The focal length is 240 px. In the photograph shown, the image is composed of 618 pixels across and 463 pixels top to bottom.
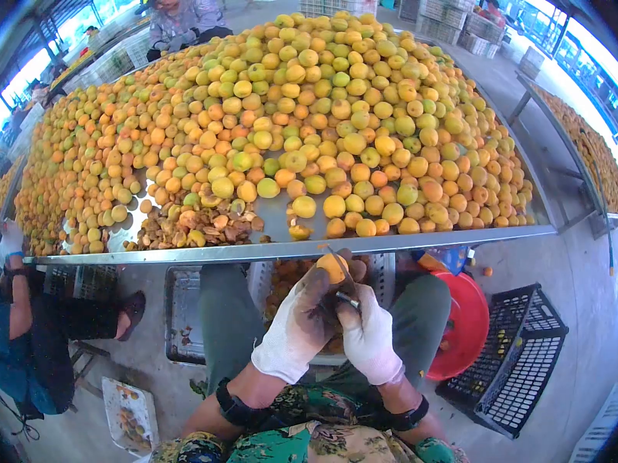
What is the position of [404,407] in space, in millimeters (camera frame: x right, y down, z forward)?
(132, 236, 237)

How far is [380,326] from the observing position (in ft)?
0.858

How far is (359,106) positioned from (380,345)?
0.472 m

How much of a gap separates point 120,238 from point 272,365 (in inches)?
20.76

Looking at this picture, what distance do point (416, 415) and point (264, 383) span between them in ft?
0.713

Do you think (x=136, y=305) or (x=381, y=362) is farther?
(x=136, y=305)

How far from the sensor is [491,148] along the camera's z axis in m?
0.453

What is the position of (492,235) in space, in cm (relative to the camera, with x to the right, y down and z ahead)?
(40.4, 0.6, 41.0)

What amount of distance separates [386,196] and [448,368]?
0.691 metres

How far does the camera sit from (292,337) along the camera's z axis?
0.786 ft

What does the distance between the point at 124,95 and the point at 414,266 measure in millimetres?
1222

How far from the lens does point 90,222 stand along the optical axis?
1.504ft

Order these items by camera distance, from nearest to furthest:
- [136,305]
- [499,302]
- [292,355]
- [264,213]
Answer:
[292,355] < [264,213] < [499,302] < [136,305]

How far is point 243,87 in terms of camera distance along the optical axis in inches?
18.07

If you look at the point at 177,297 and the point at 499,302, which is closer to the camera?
the point at 499,302

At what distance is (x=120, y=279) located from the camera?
2.485ft

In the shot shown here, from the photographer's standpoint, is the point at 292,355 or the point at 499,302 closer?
the point at 292,355

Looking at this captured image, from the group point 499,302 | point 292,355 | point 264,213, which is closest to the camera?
point 292,355

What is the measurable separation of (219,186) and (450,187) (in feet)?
1.598

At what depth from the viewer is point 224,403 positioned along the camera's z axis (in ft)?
0.732

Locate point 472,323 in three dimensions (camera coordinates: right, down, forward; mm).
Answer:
(601, 331, 670)

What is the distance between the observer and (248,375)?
243mm

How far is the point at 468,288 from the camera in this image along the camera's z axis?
74.1 cm
